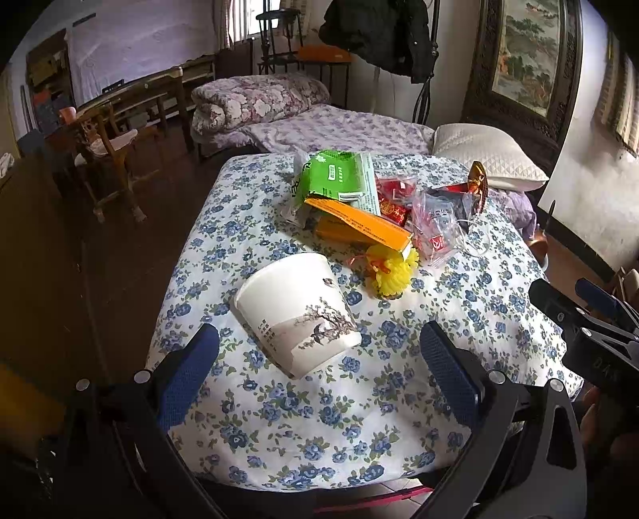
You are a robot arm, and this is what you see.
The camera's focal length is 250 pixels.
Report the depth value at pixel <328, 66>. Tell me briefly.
I'd estimate 147.0 cm.
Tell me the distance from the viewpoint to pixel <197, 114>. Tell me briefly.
113.8 cm.
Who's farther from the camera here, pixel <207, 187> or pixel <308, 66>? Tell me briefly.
Pixel <308, 66> lies farther out.
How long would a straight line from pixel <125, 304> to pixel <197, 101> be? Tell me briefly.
Best guess: 114.3 cm.
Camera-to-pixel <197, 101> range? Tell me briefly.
108.5 cm from the camera.
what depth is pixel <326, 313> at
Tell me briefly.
I'd estimate 17.4 cm.
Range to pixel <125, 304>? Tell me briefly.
It's 77.2 cm away.
